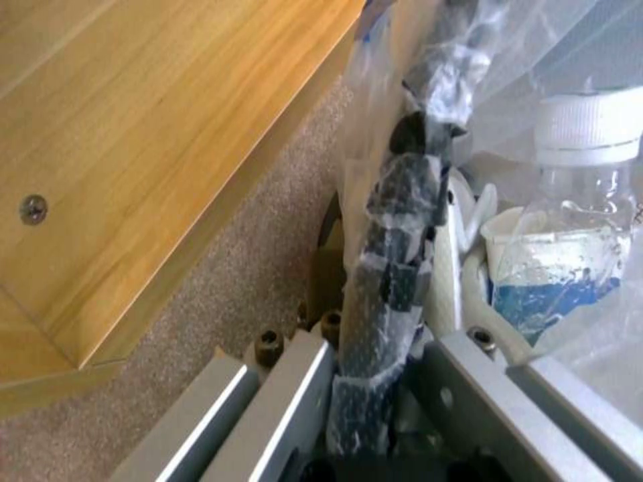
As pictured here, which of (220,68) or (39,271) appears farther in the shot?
(220,68)

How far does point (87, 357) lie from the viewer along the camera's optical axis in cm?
19.5

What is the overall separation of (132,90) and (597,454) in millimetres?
271

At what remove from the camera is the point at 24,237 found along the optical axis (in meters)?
0.196

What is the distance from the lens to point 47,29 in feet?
0.722

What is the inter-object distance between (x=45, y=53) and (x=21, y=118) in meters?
0.038

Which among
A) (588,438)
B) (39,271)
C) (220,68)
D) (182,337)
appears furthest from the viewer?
(182,337)

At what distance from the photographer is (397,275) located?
3.44 inches

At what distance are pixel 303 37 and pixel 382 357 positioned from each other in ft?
0.762

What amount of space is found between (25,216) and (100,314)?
6.4 cm

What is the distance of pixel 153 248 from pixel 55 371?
71 millimetres

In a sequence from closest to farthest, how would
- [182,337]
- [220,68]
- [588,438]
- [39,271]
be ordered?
[588,438]
[39,271]
[220,68]
[182,337]

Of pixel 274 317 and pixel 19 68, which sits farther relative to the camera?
pixel 274 317

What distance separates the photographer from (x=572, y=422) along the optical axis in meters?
0.074

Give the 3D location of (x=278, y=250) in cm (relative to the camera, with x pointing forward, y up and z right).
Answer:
(33.0, -0.7, -4.0)

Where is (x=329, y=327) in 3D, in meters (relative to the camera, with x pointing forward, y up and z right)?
(0.108, -0.021, 0.004)

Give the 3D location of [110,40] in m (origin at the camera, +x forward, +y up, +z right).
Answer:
(0.229, 0.106, -0.147)

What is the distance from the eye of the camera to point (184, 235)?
0.219 metres

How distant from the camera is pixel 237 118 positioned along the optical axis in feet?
0.789

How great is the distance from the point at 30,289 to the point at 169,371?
0.402 ft

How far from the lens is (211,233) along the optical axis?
0.948 feet

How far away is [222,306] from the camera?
12.13 inches

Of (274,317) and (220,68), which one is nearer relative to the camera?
(220,68)
